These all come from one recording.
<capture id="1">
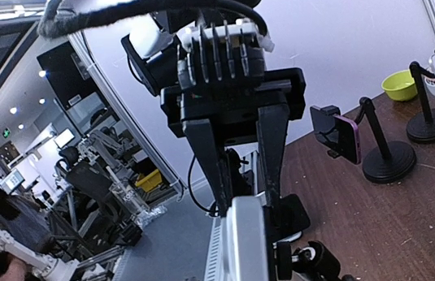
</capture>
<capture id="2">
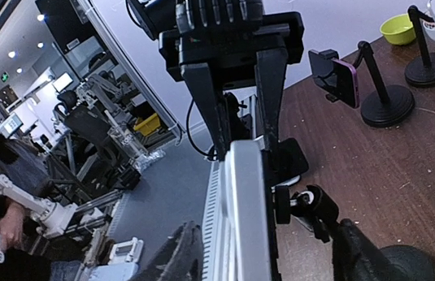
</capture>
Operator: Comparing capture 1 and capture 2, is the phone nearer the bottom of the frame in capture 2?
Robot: no
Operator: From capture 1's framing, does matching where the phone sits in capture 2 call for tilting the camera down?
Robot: yes
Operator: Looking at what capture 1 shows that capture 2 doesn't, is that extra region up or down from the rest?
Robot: up
